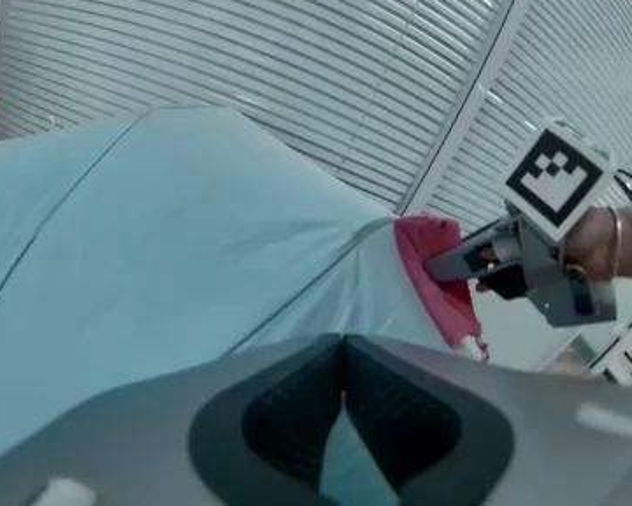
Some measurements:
What's farther from the viewpoint: the surface at (x=429, y=225) or the surface at (x=550, y=338)? Tell me briefly. The surface at (x=550, y=338), I'd say.
If you stretched a string from the surface at (x=343, y=109) straight to the surface at (x=550, y=338), how long would it be? Roughly is fine. Answer in a sentence. It's about 131 centimeters.
Tell me the distance between the camera and the surface at (x=504, y=317). Roughly is fine. Tell me briefly. Close to 81 centimeters.
Where along the depth axis is the surface at (x=364, y=120), counting from the camera? Roughly is fine. Answer in a sentence. I'd estimate 46 centimeters.
depth of the surface at (x=104, y=296)
Roughly is fine. Answer in a sentence. That's 13 centimeters.
Q: distance between the surface at (x=504, y=317) and the surface at (x=429, y=225)? Roughly is fine. Tell me briefly. Around 82 centimeters, point to point.
I'm wondering how far the surface at (x=104, y=296) is from the surface at (x=364, y=120). Roughly is fine. Answer in a sentence. The distance is about 48 centimeters.
I want to know how far the surface at (x=343, y=109) is from the camera. Roughly is fine. Tell me briefly. About 45 centimeters.
